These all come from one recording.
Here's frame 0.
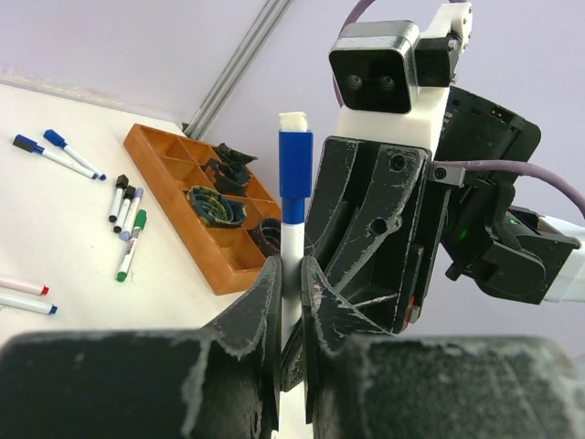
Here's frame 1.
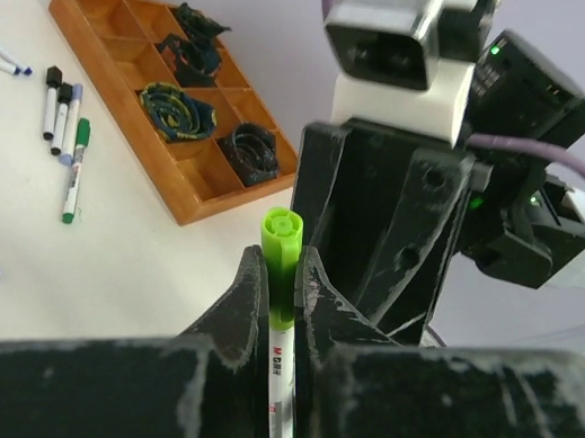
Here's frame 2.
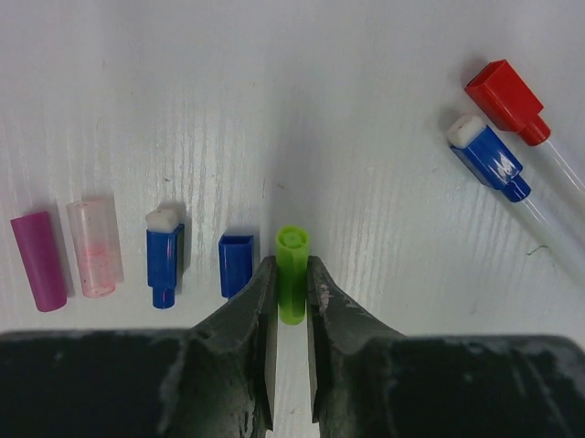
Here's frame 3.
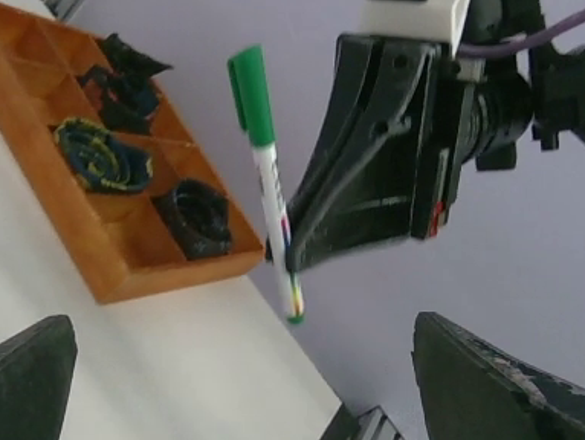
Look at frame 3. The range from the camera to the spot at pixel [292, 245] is 28.4 cm.
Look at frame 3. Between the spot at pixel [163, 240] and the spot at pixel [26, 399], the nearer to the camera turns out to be the spot at pixel [26, 399].
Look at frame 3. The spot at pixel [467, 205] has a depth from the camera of 73.3 cm.
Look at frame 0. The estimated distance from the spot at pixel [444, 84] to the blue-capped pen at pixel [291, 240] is 11.3 cm.
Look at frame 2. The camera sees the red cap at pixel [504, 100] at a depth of 12.6 cm.
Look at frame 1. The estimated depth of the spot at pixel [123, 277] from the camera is 45.1 cm.
